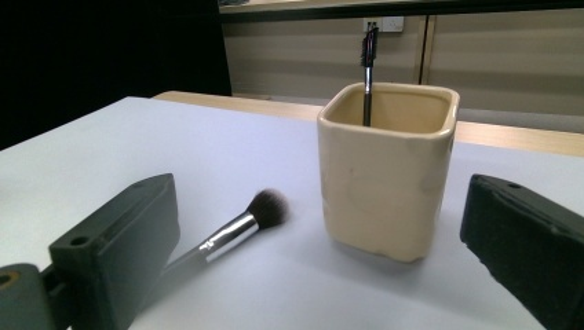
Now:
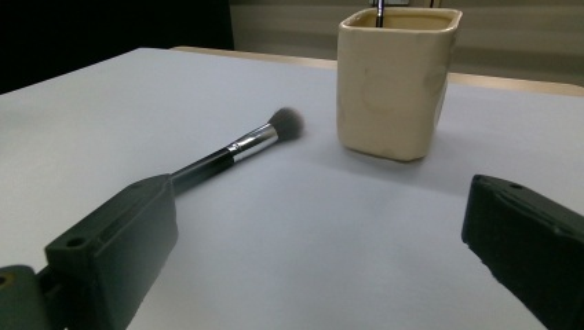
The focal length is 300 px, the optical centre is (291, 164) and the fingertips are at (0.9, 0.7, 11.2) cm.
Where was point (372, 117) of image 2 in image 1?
[362, 217]
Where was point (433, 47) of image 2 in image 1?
[427, 153]
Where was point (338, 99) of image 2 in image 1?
[322, 192]
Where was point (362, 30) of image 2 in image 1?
[345, 129]
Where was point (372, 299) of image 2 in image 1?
out of view
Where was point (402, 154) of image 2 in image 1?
[400, 257]
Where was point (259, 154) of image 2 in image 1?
[237, 250]
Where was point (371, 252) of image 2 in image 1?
out of view
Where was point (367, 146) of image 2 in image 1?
[359, 243]
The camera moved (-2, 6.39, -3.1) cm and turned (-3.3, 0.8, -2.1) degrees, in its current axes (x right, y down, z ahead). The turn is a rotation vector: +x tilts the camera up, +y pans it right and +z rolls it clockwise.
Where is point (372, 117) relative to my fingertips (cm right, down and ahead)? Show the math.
Match in image 1: (362, 217)
Lens distortion: small
Without the rotation = (362, 217) rotated by (3.3, -0.8, 2.1) degrees = (355, 202)
Disparity in y = 202 - 117 = 85 px
Pixels from centre = 202 - 164 = 38 px
Depth = (focal length · move down - pixels from centre · move ahead) / disparity = (300 · 6.39 - 38 · (-3.1)) / 85 = (1917 - (-117.8)) / 85 = 2034.8 / 85 = 23.9 cm
Right of the camera = (x - centre x) · depth / focal length = (372 - 291) · 23.9 / 300 = 6.5 cm
Down from the camera = (y - centre y) · depth / focal length = (117 - 164) · 23.9 / 300 = -3.7 cm
From the fingertips = (right, down, depth) - fingertips = (6.5, -3.7, 23.9) - (0.9, 0.7, 11.2) = (5.6, -4.4, 12.7) cm
If I closed now, would that point be between the fingertips? no
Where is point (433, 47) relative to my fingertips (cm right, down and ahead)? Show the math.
Match in image 1: (427, 153)
Lens distortion: small
Without the rotation = (427, 153) rotated by (3.3, -0.8, 2.1) degrees = (423, 141)
Disparity in y = 141 - 47 = 94 px
Pixels from centre = 141 - 164 = -23 px
Depth = (focal length · move down - pixels from centre · move ahead) / disparity = (300 · 6.39 - (-23) · (-3.1)) / 94 = (1917 - 71.3) / 94 = 1845.7 / 94 = 19.6 cm
Right of the camera = (x - centre x) · depth / focal length = (433 - 291) · 19.6 / 300 = 9.3 cm
Down from the camera = (y - centre y) · depth / focal length = (47 - 164) · 19.6 / 300 = -7.6 cm
From the fingertips = (right, down, depth) - fingertips = (9.3, -7.6, 19.6) - (0.9, 0.7, 11.2) = (8.4, -8.3, 8.4) cm
If I closed now, would that point be between the fingertips? no
